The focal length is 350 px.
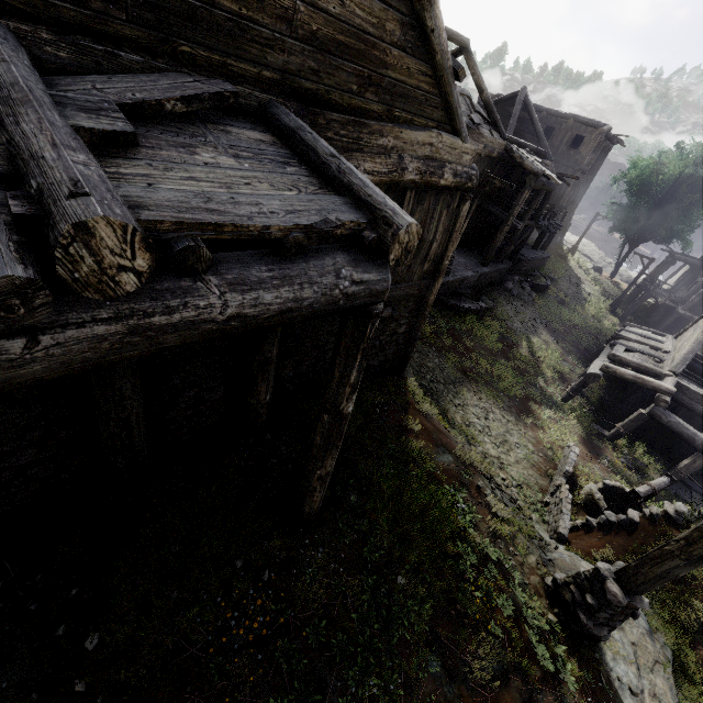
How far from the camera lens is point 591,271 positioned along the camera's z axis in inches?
1458

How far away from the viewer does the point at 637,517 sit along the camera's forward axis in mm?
8836

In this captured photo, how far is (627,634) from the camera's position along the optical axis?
5977mm

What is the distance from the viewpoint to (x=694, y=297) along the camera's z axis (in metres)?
25.7

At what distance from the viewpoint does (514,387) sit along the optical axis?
15258 millimetres

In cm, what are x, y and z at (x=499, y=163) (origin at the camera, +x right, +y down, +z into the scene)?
(781, -996, 1858)

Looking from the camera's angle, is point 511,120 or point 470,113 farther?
point 511,120

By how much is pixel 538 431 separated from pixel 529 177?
12984 millimetres

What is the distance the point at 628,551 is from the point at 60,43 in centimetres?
1270

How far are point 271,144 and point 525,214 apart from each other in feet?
68.8

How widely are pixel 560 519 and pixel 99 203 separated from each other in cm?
1147

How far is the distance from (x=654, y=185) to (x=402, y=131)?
41.5 m

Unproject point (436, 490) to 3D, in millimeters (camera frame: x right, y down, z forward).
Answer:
(1670, 2725, 6895)

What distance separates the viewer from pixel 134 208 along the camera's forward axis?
194cm

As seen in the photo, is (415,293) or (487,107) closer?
(415,293)

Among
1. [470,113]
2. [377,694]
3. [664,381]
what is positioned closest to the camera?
[377,694]

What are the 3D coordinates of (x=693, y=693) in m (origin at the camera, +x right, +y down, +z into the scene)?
(5.45, 5.45, 5.59)

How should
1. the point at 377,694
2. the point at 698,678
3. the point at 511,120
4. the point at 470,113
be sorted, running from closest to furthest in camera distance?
the point at 377,694 < the point at 698,678 < the point at 470,113 < the point at 511,120

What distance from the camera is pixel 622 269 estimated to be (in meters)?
43.7

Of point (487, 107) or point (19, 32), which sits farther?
point (487, 107)

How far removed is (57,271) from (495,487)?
848 centimetres

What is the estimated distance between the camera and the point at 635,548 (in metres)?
8.36

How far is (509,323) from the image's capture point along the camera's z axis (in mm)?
19578
